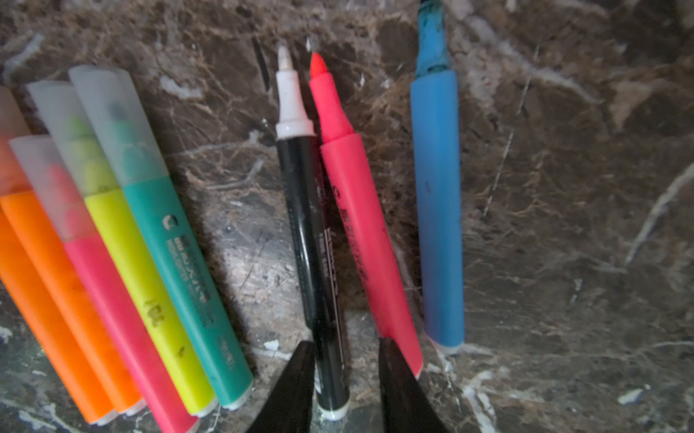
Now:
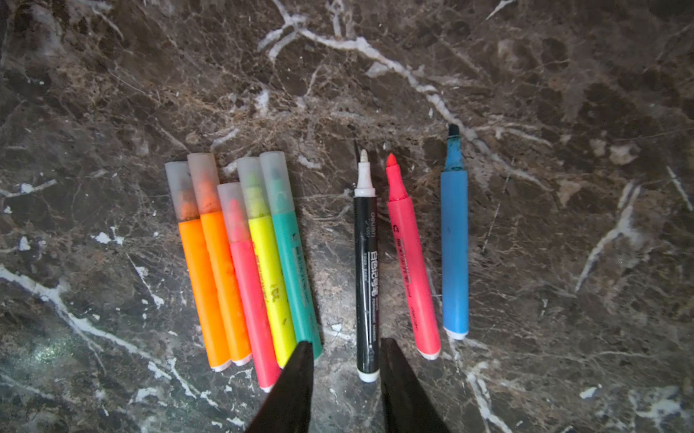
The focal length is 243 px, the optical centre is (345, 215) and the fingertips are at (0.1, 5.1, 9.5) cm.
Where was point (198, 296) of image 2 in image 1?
[38, 327]
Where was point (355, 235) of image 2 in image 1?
[286, 206]
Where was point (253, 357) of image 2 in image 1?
[147, 402]
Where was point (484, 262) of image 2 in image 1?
[487, 232]
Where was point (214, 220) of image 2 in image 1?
[24, 205]
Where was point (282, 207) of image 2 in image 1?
[136, 172]
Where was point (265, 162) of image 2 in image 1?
[88, 91]
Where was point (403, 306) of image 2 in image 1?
[365, 308]
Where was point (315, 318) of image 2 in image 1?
[235, 337]
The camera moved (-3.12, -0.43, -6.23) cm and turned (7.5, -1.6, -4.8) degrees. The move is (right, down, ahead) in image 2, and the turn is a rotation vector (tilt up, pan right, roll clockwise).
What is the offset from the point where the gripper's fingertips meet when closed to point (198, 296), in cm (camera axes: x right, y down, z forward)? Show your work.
In image 1: (38, 327)
Lens distortion: small
Corrected for the turn = (38, 327) rotated by (-7.5, 1.6, 4.8) degrees = (27, 336)
Shift in x = 27 - 198 = -171 px
Pixels from centre = 27 - 345 = -318 px
Depth = (focal length * move right - pixels from centre * move ahead) / shift = (243 * (-3.12) - (-318) * (-6.23)) / (-171) = (-758.16 - 1981.14) / (-171) = -2739.3 / (-171) = 16.0 cm
Right of the camera ~ -9.7 cm
Down from the camera ~ 5.0 cm
Offset = (right, down, depth) - fingertips = (-9.7, 5.0, 16.0) - (0.1, 5.1, 9.5) = (-9.8, -0.1, 6.5) cm
Would the fingertips close on that exact spot? no
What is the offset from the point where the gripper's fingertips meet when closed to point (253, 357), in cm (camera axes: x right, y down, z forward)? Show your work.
In image 1: (147, 402)
Lens distortion: small
Corrected for the turn = (147, 402) rotated by (-7.5, 1.6, 4.8) degrees = (119, 433)
Shift in x = 119 - 253 = -134 px
Pixels from centre = 119 - 345 = -226 px
Depth = (focal length * move right - pixels from centre * move ahead) / shift = (243 * (-3.12) - (-226) * (-6.23)) / (-134) = (-758.16 - 1407.98) / (-134) = -2166.14 / (-134) = 16.2 cm
Right of the camera ~ -6.2 cm
Down from the camera ~ 8.9 cm
Offset = (right, down, depth) - fingertips = (-6.2, 8.9, 16.2) - (0.1, 5.1, 9.5) = (-6.3, 3.8, 6.7) cm
Would the fingertips close on that exact spot? no
